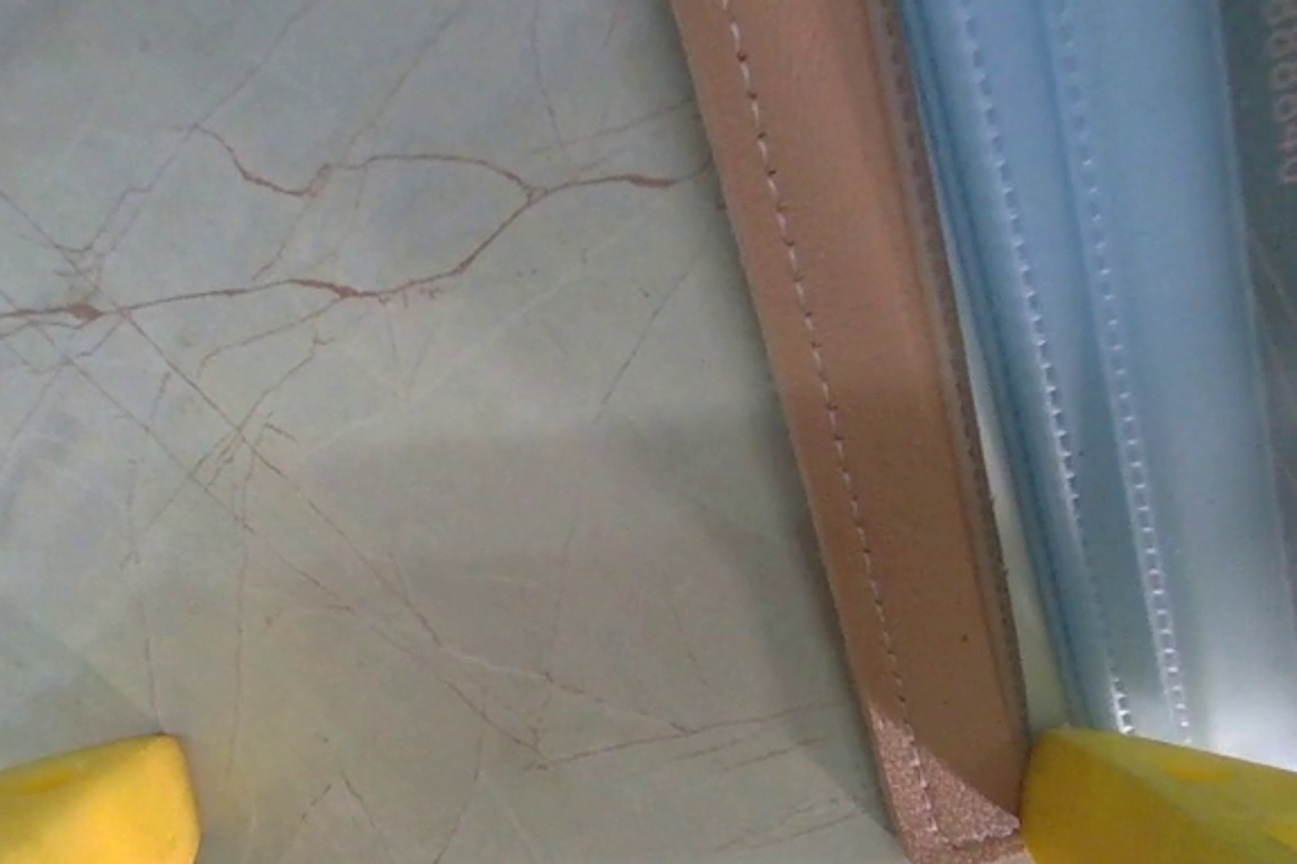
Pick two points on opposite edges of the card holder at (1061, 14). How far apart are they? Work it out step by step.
Physical size ≈ 2.4 cm
Opposite edges: (987, 345), (1253, 313)
Apparent size = √((1253 - 987)² + (345 - 313)²) = 268 px
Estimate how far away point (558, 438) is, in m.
0.081
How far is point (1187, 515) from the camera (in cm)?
8.4
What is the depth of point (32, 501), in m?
0.082
